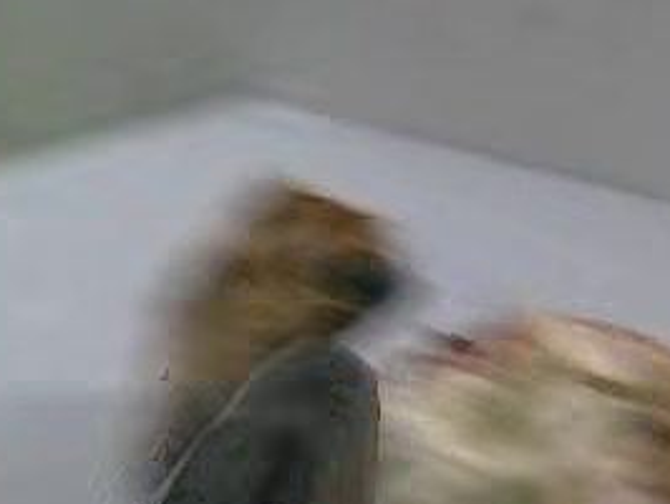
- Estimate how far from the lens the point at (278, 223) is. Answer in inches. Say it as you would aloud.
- Eleven inches
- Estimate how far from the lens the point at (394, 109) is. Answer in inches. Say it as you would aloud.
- Thirty-seven inches
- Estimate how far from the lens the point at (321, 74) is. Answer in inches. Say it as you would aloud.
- Thirty-eight inches
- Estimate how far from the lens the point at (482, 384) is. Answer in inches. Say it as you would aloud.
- Twelve inches
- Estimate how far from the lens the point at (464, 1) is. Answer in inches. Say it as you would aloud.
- Thirty-six inches
